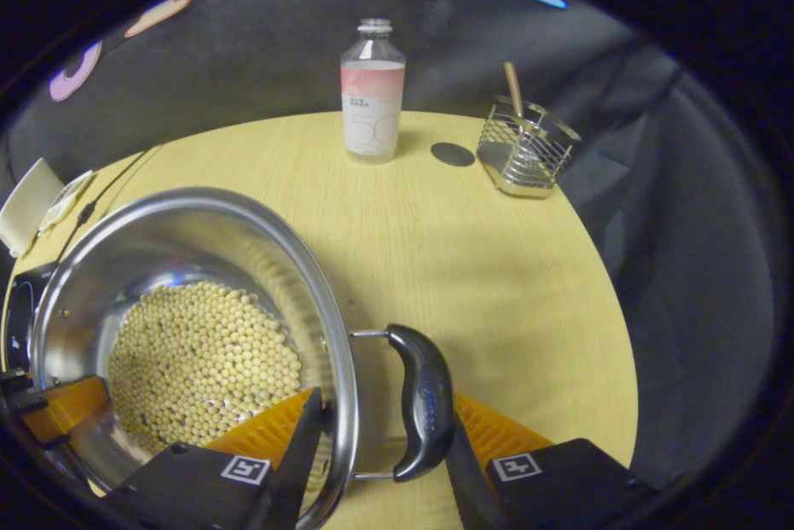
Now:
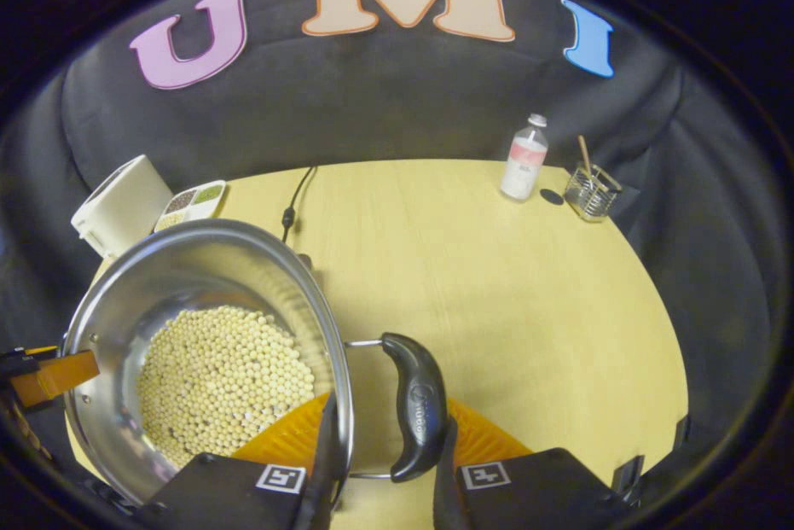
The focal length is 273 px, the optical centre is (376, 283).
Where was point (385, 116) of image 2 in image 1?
hidden
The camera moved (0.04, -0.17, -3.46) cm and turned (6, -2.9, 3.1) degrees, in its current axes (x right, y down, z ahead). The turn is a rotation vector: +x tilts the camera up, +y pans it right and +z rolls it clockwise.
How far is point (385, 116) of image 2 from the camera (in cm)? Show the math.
In image 1: hidden, so can't triangulate
Depth by eye ≈ 37.7 cm
